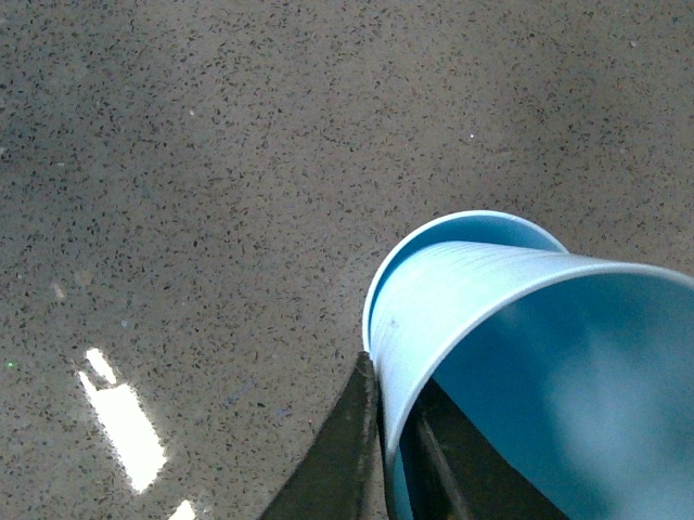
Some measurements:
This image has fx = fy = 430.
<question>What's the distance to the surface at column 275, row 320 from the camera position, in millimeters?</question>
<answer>about 214 mm</answer>
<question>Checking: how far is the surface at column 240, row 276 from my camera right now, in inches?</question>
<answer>about 8.4 in</answer>
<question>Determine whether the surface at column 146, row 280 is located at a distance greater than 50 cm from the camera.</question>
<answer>no</answer>
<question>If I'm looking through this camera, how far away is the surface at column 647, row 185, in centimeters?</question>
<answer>about 23.8 cm</answer>
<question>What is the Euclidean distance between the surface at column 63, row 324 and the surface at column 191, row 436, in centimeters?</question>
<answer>about 8.1 cm</answer>
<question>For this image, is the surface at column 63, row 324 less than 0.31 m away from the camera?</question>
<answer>yes</answer>
